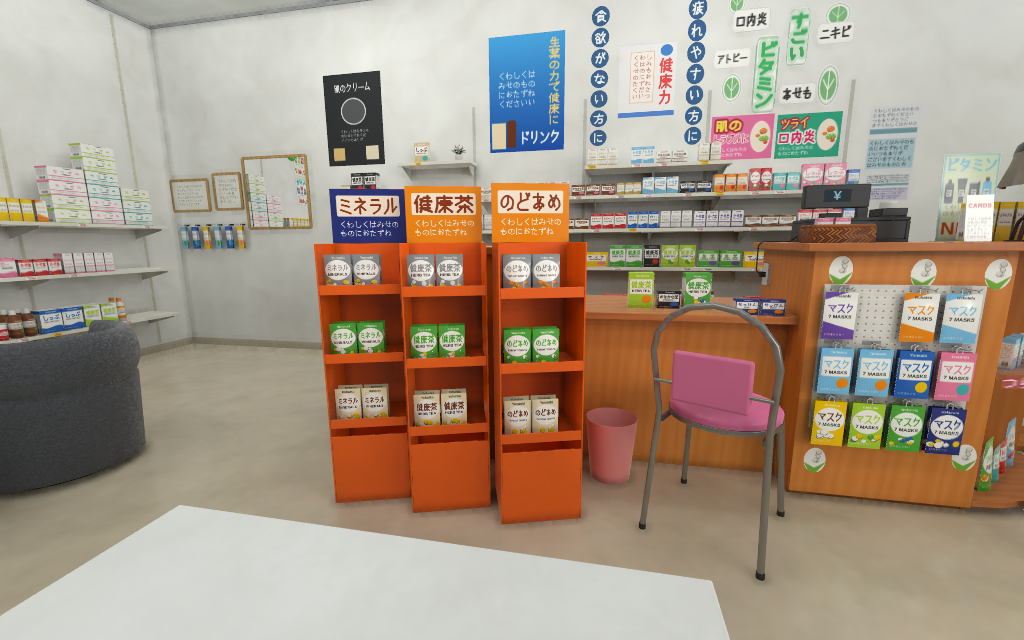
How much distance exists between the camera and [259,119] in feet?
13.13

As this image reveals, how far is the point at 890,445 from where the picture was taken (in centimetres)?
163.5

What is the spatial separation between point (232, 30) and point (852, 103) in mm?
5027

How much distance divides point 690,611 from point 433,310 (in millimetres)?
1535

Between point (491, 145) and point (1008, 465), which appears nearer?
point (1008, 465)

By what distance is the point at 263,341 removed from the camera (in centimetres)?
440.4

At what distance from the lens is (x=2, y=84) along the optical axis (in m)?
3.10

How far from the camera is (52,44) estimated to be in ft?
11.06

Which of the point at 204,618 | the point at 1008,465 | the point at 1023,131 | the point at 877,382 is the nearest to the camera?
the point at 204,618

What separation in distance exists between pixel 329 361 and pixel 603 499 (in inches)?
47.31

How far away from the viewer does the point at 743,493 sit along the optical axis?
5.924 ft

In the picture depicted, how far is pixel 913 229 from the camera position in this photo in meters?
3.10

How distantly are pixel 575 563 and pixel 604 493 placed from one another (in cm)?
147.4

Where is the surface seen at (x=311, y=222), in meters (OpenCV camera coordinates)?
(-1.846, -0.898, 4.056)

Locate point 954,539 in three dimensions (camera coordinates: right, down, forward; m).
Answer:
(1.528, 0.758, 1.521)

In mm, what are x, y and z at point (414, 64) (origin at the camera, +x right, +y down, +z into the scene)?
(-803, -2104, 3628)

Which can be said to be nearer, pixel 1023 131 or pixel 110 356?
pixel 110 356

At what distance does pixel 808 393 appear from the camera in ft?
5.62

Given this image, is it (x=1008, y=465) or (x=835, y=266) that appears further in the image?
(x=1008, y=465)

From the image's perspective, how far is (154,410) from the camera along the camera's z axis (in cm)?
275.1

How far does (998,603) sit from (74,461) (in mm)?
3348

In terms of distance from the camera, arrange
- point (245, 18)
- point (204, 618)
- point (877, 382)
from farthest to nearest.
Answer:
point (245, 18) → point (877, 382) → point (204, 618)

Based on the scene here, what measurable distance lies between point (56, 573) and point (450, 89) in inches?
141.83
